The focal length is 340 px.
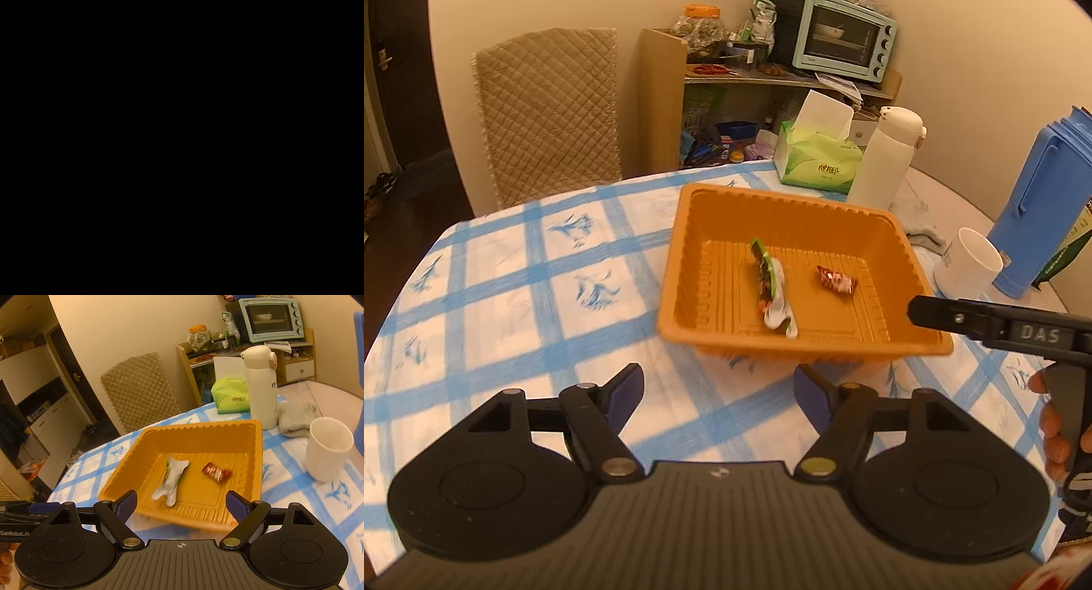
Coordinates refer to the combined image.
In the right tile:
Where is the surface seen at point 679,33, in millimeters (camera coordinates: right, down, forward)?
(-128, -812, 852)

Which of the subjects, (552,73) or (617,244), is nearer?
(617,244)

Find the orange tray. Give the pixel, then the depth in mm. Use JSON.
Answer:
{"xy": [800, 207], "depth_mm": 390}

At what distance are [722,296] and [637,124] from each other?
1084 millimetres

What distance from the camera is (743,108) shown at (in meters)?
1.28

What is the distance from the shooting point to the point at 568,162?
0.95m

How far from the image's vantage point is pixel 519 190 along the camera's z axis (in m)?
0.91

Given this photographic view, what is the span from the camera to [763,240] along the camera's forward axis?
16.34 inches

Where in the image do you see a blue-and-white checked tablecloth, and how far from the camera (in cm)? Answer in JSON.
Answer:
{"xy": [546, 291], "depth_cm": 33.5}

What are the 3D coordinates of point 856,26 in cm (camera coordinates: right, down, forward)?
(49.7, -94.1, 87.8)

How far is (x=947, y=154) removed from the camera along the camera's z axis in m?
0.96

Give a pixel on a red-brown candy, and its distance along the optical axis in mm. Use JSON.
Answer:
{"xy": [836, 281], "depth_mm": 372}

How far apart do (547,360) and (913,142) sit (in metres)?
0.51

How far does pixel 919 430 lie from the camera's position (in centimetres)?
6.6

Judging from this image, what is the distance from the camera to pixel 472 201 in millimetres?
1062

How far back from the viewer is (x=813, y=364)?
316 millimetres

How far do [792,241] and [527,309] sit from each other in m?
0.32

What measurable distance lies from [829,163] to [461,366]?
563 millimetres

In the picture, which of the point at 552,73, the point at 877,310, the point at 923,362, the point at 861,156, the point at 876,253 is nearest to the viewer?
the point at 923,362

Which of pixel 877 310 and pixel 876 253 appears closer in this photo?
pixel 877 310
